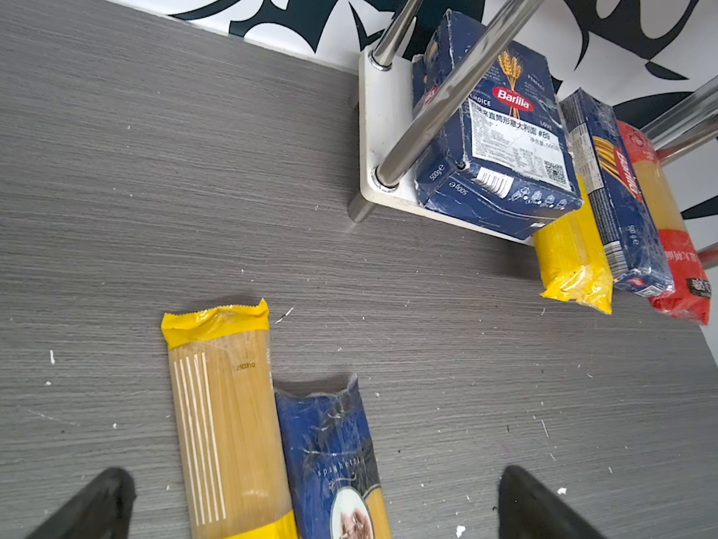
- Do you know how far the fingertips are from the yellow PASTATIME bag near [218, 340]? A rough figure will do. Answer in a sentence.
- The yellow PASTATIME bag near [218, 340] is located 222 mm from the end effector's fingertips.
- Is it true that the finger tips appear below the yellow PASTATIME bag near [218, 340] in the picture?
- Yes.
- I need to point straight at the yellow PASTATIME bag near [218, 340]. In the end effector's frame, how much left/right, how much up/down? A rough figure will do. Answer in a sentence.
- Aligning the claw with the yellow PASTATIME bag near [218, 340] in gripper coordinates takes 70 mm to the left and 93 mm down.
